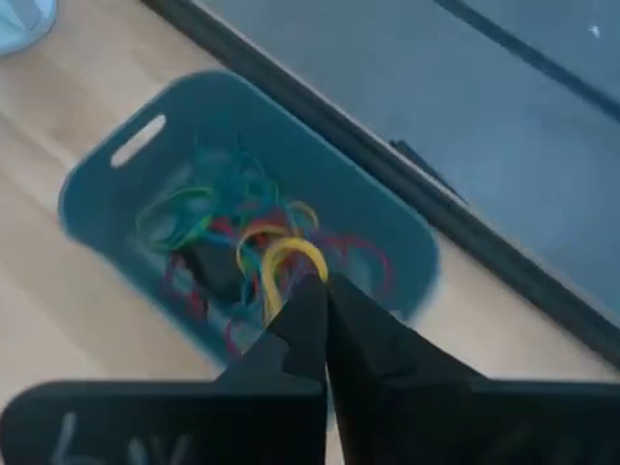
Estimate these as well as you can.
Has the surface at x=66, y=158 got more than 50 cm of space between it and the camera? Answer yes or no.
no
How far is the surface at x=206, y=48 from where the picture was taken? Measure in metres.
approximately 0.363 m
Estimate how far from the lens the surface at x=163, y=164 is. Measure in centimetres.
approximately 30.4 cm
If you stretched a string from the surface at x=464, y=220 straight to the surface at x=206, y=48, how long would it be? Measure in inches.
approximately 10.3 in
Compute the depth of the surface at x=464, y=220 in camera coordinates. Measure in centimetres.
approximately 33.4 cm
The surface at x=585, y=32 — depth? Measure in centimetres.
approximately 141.3 cm
